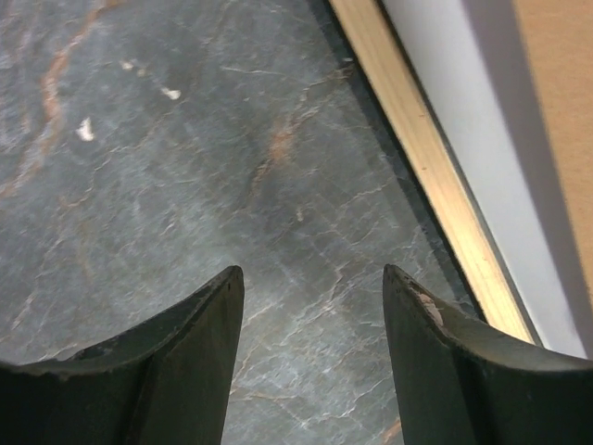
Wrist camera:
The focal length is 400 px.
distance from camera to pixel 145,416 (metres) ... 0.065
the table @ 149,167 distance from lens (metres) ... 0.205
Euclidean distance the frame rail @ 436,177 to the table @ 149,167 (metres) ... 0.142
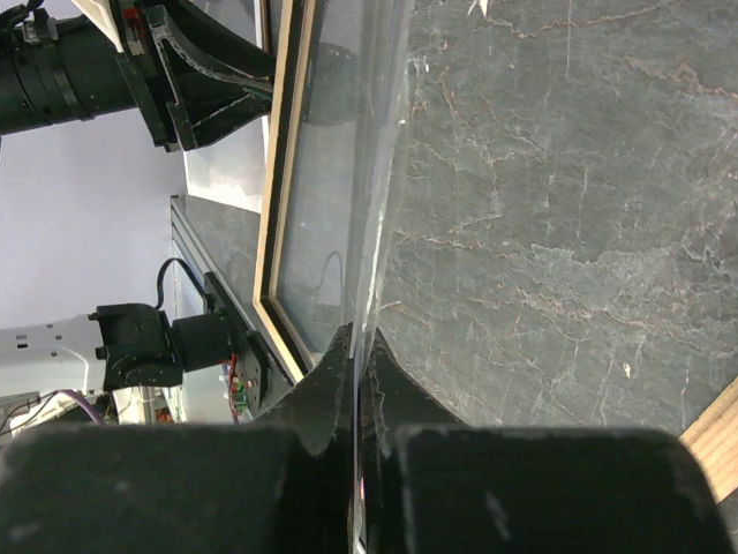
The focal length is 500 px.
distance from camera to pixel 77,43 (metres) ... 0.285
pixel 684,43 distance from lens (metres) ... 0.150
Euclidean distance pixel 77,43 to pixel 600,279 (metres) ... 0.305
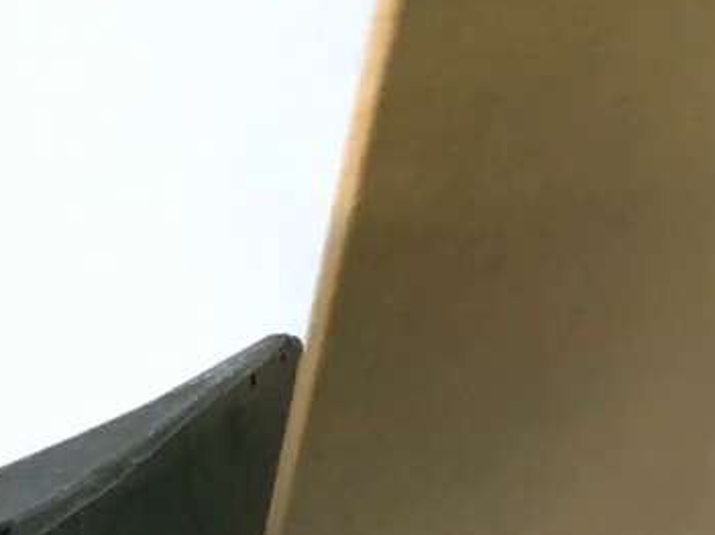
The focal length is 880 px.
distance from camera to pixel 39,418 (metres) ... 0.721
pixel 343,125 distance from lens (metres) ... 0.719
Euclidean distance pixel 145,420 to pixel 39,418 (metres) ... 0.646
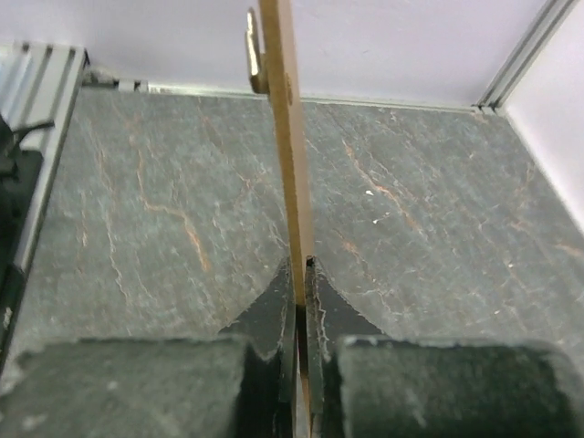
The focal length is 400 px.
distance from camera to pixel 140,320 (metres) ... 0.379
pixel 46,181 distance from lens (metres) ... 0.451
Euclidean distance pixel 454,144 to pixel 151,149 (metres) ... 0.458
